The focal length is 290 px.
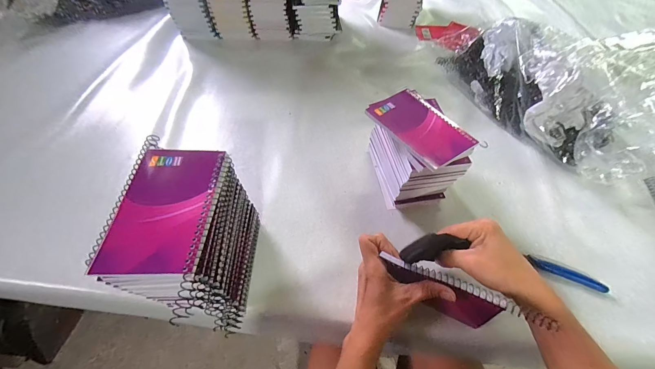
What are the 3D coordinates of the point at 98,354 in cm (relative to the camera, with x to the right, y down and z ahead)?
(-77.8, 57.8, 99.7)

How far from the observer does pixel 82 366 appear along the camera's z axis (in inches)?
38.50

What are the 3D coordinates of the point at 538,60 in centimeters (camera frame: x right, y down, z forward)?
(34.0, -19.9, 47.2)

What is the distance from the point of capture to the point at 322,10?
2.149ft

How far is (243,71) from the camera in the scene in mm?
648

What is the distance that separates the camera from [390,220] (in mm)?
437

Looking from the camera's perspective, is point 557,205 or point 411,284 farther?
point 557,205

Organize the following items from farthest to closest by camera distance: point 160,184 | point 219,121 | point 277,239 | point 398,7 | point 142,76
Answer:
point 398,7, point 142,76, point 219,121, point 277,239, point 160,184

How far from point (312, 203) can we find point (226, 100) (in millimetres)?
298

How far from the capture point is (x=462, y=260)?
1.026 feet

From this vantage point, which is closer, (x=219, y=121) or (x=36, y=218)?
(x=219, y=121)

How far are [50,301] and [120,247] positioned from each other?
0.299 meters

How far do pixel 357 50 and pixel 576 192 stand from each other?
506mm

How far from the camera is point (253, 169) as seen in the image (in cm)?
49.4

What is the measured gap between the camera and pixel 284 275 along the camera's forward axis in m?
0.387

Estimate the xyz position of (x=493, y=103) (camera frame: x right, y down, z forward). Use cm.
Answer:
(30.9, -15.1, 54.7)

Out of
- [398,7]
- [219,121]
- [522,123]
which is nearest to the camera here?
[522,123]

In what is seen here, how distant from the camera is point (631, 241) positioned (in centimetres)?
40.9

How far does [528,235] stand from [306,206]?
32.8cm

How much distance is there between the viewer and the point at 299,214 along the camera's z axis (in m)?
0.447

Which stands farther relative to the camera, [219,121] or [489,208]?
[219,121]

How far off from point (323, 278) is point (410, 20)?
26.44 inches

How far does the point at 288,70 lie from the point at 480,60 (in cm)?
38.4
